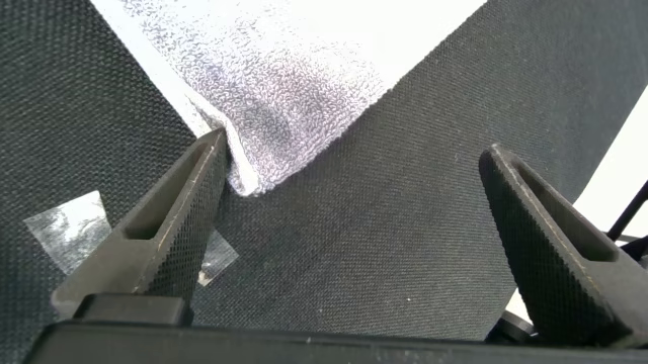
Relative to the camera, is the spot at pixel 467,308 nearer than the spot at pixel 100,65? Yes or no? No
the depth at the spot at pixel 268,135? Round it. 0.12 m
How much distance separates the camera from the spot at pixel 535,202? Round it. 0.09 m
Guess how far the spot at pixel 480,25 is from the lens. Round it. 0.18 m
